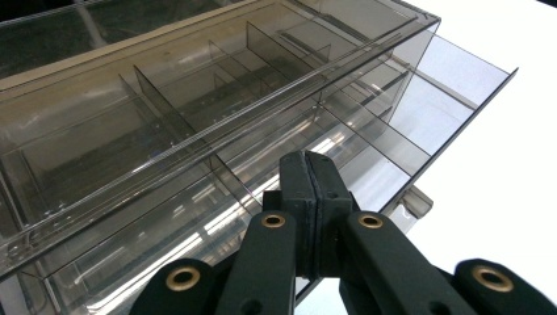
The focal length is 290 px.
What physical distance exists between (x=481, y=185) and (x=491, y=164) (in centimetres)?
2.8

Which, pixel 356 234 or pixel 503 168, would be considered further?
pixel 503 168

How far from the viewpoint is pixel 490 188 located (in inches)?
8.87

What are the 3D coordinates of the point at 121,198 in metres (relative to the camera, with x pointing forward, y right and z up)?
(0.077, -0.042, -0.011)

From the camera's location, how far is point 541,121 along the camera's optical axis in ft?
0.905

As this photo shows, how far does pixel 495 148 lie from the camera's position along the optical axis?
0.251m

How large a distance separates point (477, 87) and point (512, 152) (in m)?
0.090

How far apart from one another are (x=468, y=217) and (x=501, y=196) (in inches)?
1.55

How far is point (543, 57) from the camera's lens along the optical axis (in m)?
0.343

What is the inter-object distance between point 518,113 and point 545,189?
0.298 ft

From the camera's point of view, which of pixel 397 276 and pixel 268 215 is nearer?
pixel 397 276

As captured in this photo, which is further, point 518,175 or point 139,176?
point 518,175

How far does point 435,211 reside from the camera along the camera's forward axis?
21.0 centimetres

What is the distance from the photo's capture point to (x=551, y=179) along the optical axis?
0.769 feet

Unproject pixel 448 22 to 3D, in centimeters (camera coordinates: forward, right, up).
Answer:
(38.1, 22.9, 18.2)

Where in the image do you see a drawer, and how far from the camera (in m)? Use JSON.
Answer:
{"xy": [421, 118], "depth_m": 0.267}

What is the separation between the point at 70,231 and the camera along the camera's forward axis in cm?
7.2

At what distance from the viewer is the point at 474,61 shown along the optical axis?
13.04 inches
